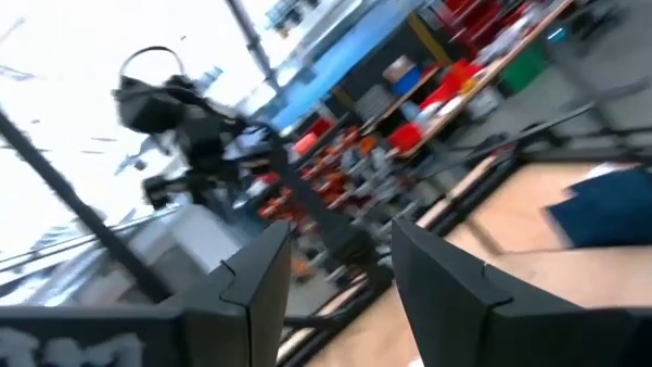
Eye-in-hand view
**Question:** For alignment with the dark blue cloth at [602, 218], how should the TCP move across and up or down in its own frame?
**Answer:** Shift 10.6 in right and 3.9 in down.

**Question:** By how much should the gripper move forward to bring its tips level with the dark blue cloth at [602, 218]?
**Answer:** Approximately 7.7 in.

